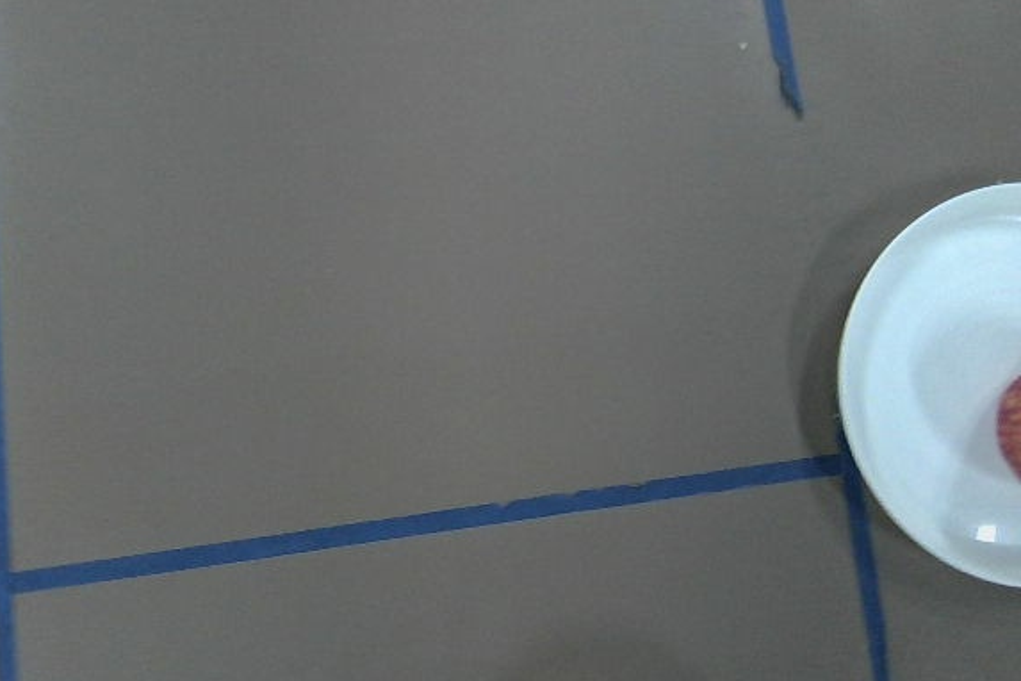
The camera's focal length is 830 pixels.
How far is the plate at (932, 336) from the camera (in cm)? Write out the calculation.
True size: about 15.6 cm
Edges: (930, 213), (930, 551)
Size in the image = 551 - 213 = 338 px
Distance from the camera = focal length * true size / size in the image = 830 * 15.6 / 338 = 38.3 cm
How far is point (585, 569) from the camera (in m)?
0.388
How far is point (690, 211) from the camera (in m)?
0.405
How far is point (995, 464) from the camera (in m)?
0.389
